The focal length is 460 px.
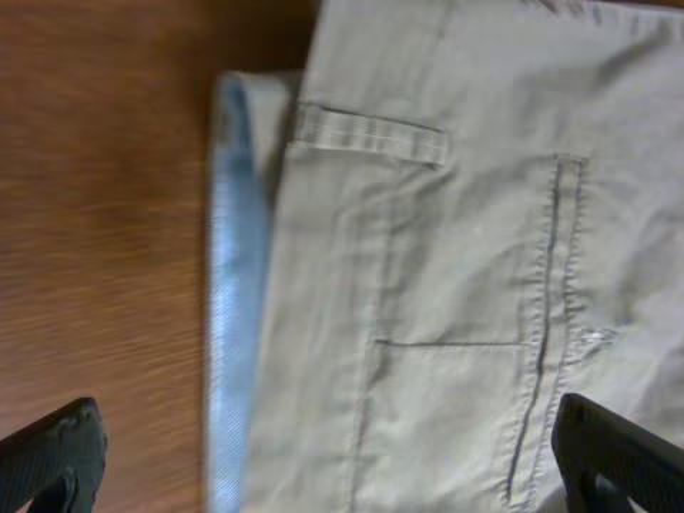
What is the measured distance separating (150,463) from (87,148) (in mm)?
99

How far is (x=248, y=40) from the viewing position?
0.143m

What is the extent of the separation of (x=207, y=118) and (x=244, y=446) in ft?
0.346

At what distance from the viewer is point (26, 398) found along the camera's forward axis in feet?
0.429

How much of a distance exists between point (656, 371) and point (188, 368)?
0.720 feet

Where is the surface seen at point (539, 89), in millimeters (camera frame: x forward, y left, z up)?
(182, -77, 66)

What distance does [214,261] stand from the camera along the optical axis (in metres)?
0.141

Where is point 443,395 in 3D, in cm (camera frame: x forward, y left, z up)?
(17.6, -3.9, -5.3)

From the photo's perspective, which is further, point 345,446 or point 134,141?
point 345,446

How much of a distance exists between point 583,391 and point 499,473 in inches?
2.14

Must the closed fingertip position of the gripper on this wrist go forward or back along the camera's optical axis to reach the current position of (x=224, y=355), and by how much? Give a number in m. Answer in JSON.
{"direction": "forward", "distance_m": 0.049}

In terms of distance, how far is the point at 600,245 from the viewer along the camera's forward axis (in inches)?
8.03

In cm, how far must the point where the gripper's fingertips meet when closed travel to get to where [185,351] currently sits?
7.0

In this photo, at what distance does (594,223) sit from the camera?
0.659 feet

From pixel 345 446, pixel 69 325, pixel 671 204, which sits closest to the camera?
pixel 69 325

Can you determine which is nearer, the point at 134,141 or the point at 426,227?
the point at 134,141

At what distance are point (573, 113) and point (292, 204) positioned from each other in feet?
0.419

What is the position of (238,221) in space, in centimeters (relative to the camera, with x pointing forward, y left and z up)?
(14.1, 3.2, 1.1)

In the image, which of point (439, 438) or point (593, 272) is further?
point (593, 272)

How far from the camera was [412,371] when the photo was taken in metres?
0.167

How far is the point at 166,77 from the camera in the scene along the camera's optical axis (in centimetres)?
13.6

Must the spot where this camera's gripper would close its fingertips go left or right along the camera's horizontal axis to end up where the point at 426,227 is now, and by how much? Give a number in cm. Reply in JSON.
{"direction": "right", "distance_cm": 3.2}

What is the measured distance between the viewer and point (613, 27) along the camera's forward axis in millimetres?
192

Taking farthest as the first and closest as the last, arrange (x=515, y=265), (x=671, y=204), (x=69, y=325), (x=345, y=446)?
1. (x=671, y=204)
2. (x=515, y=265)
3. (x=345, y=446)
4. (x=69, y=325)

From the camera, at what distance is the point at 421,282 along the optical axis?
16.5 centimetres

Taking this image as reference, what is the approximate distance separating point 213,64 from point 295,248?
0.202ft

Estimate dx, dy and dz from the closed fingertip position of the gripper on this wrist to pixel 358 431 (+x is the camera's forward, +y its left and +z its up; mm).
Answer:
(67, -9, -27)
